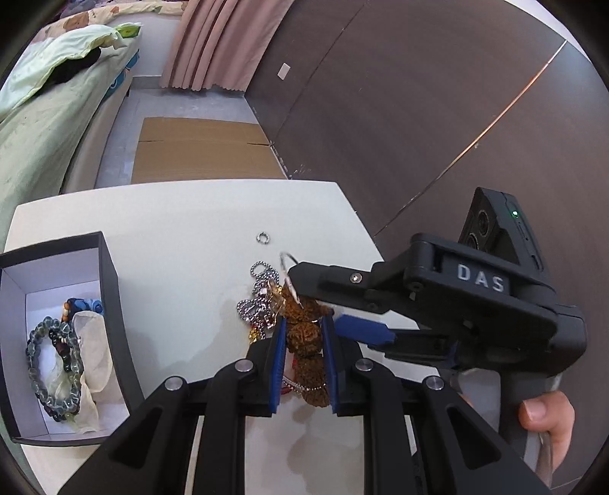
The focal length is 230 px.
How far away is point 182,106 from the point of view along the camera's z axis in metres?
1.004

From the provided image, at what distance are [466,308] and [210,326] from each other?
165 mm

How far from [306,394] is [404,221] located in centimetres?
62.1

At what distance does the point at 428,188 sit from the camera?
1.802 feet

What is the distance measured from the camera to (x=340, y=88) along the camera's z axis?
0.712m

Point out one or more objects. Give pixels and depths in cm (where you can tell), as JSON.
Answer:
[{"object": "brown bead bracelet", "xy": [305, 335]}, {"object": "bench", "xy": [171, 229], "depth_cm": 18.7}]

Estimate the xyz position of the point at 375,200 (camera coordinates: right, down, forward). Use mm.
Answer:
(224, -192, 698)

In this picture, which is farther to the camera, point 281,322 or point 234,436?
point 281,322

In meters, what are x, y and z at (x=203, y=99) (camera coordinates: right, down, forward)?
(-0.650, -1.038, 1.134)

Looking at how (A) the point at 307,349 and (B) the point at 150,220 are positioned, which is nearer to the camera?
(A) the point at 307,349

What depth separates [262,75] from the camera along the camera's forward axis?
1.133 metres

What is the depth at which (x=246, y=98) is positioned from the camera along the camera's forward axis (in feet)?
4.380

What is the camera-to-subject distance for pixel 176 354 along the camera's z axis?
140 millimetres

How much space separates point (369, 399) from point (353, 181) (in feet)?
2.544

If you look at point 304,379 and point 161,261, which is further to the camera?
point 161,261

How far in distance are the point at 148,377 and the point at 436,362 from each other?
0.612 feet

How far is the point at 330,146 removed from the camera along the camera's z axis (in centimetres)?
81.0

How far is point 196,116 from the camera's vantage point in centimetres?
100.9
